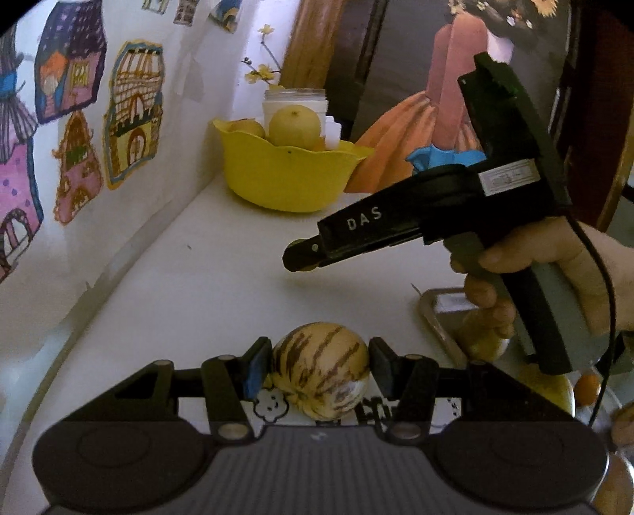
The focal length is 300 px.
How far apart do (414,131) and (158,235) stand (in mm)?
656

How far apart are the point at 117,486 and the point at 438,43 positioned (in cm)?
85.4

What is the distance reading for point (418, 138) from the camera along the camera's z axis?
0.671m

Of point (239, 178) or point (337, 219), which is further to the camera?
point (239, 178)

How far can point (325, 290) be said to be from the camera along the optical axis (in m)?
0.259

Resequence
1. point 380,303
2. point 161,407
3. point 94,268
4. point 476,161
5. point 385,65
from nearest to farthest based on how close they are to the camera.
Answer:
point 161,407 < point 94,268 < point 380,303 < point 385,65 < point 476,161

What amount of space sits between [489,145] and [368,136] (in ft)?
2.021

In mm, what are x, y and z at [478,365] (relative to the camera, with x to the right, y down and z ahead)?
(59, 34, 94)

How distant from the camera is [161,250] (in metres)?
0.244

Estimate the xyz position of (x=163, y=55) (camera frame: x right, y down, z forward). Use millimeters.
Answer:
(-121, -171, 156)

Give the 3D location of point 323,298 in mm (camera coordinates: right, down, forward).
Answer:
(4, 20, 251)

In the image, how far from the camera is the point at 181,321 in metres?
0.186

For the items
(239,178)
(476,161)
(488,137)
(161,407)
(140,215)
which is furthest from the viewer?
(476,161)

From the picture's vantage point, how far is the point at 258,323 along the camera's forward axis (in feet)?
0.677

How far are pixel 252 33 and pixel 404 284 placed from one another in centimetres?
42.5

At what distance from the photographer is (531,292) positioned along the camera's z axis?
0.134 metres

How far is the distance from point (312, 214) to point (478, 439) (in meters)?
0.365

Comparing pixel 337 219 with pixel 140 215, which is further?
pixel 140 215

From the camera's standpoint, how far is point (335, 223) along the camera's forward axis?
149 millimetres

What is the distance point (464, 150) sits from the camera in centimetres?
68.4

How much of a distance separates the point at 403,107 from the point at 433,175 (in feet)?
2.120

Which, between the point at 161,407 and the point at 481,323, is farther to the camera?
the point at 481,323

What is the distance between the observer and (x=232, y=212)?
1.116 ft
